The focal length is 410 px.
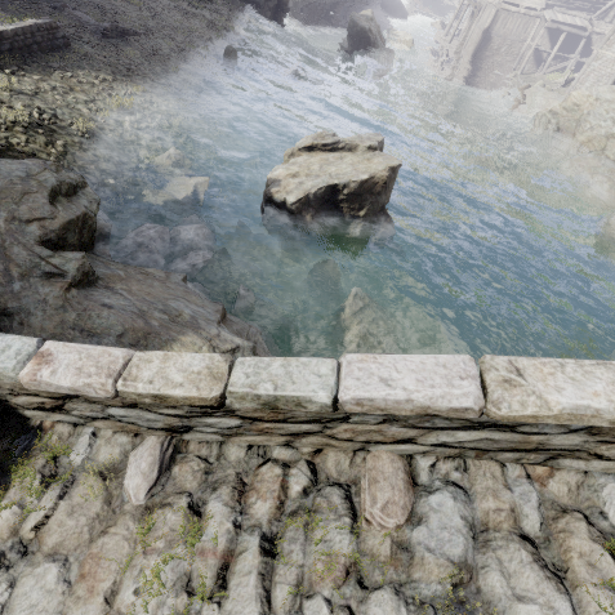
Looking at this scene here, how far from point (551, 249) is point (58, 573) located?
1719cm

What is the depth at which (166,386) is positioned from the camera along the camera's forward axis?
250cm

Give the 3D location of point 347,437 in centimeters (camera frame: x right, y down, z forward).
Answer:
(24, 80, 259)

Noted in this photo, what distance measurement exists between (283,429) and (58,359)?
1.59m

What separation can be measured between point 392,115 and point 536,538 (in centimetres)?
2494

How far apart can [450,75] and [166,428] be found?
4728 centimetres

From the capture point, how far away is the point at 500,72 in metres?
47.8

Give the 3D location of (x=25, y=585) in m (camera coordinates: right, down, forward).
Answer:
(-1.62, 1.60, 2.29)

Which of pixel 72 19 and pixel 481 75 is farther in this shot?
pixel 481 75

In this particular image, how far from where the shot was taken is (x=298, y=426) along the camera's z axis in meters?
2.58

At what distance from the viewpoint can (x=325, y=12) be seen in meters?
47.4

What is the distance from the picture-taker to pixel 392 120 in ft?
74.8

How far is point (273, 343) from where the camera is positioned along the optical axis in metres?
7.16

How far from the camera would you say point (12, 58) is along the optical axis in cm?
932

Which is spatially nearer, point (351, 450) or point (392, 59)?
point (351, 450)

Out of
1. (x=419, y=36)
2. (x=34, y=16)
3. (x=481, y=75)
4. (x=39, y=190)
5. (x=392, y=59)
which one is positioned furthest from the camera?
(x=419, y=36)

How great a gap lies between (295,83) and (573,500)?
2210 centimetres

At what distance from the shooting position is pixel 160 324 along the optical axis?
4.48 m

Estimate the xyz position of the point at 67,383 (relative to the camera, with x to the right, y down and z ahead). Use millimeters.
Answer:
(-1556, 490, 2573)

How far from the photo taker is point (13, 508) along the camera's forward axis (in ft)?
8.51

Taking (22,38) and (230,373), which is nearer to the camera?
(230,373)

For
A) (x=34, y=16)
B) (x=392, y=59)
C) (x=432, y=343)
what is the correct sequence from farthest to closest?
1. (x=392, y=59)
2. (x=34, y=16)
3. (x=432, y=343)

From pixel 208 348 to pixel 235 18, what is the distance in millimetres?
27237
